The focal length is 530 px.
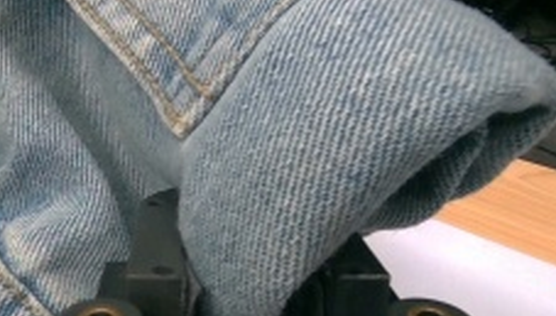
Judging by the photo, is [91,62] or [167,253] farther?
[91,62]

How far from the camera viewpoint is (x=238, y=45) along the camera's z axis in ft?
0.264

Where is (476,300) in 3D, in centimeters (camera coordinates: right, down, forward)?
(9.4, 6.9, 27.2)

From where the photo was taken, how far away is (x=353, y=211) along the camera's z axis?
0.243 feet

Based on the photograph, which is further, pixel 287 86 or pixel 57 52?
pixel 57 52

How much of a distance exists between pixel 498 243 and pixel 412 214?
229mm

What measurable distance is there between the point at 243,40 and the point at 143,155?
0.039m

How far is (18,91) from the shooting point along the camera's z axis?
0.362ft

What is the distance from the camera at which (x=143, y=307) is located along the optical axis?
72 mm

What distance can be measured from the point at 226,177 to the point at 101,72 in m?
0.048

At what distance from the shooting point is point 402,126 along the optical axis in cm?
7.1

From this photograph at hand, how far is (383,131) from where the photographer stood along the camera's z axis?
7.1 centimetres

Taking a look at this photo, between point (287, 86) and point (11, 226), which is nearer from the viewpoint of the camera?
point (287, 86)

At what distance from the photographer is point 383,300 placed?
0.079m

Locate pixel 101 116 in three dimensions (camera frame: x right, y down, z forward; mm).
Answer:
(-39, -9, 114)

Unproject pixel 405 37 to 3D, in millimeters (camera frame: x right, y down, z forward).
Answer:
(16, -15, 73)

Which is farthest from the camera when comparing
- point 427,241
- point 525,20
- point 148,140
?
point 525,20

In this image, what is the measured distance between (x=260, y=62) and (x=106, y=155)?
0.054 m

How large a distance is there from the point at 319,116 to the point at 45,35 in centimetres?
7.4

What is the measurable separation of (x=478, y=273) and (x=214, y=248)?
239 millimetres

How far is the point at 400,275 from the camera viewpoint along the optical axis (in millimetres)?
289

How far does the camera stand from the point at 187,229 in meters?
0.083

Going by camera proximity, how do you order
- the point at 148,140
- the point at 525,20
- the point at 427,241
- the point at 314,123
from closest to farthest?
1. the point at 314,123
2. the point at 148,140
3. the point at 427,241
4. the point at 525,20
